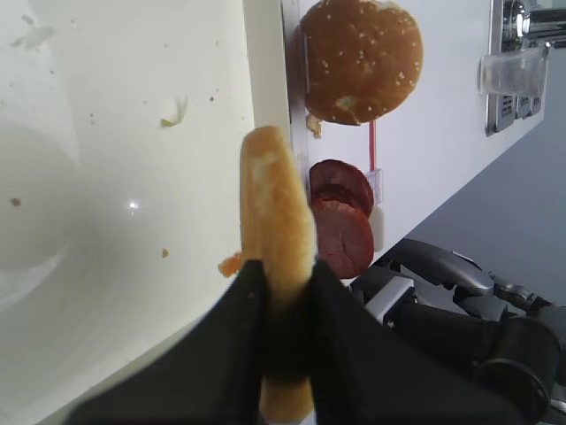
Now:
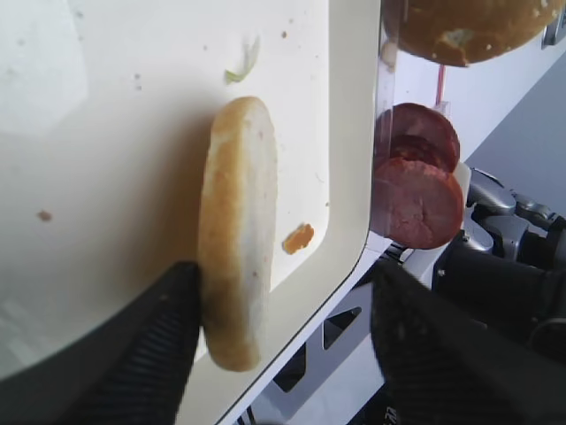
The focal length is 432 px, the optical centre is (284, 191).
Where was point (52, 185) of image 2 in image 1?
[95, 232]
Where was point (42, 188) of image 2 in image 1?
[90, 232]
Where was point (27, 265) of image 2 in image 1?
[65, 279]
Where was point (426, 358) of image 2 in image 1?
on the gripper
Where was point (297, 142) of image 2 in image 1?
hidden
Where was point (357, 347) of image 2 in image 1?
out of view
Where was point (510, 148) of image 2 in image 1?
hidden
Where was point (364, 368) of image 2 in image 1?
out of view
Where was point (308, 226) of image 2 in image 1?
hidden
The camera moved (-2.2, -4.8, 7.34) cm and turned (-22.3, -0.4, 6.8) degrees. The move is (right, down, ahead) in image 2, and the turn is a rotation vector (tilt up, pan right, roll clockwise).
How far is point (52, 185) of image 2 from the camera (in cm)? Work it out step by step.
Same point in image 1: (95, 232)
Lens distortion: small
Corrected for the turn = (95, 232) rotated by (22.3, 0.4, -6.8) degrees = (89, 84)
Shift in y = 84 - 185 = -101 px
Pixels from centre = 84 - 191 = -107 px
Depth = (focal length * move down - pixels from centre * move ahead) / shift = (432 * (-4.8) - (-107) * 7.34) / (-101) = (-2073.6 - (-785.38)) / (-101) = -1288.22 / (-101) = 12.8 cm
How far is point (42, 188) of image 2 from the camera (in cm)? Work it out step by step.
Same point in image 1: (90, 232)
Lens distortion: small
Corrected for the turn = (90, 232) rotated by (22.3, 0.4, -6.8) degrees = (84, 84)
Shift in y = 84 - 188 = -104 px
Pixels from centre = 84 - 191 = -107 px
Depth = (focal length * move down - pixels from centre * move ahead) / shift = (432 * (-4.8) - (-107) * 7.34) / (-104) = (-2073.6 - (-785.38)) / (-104) = -1288.22 / (-104) = 12.4 cm
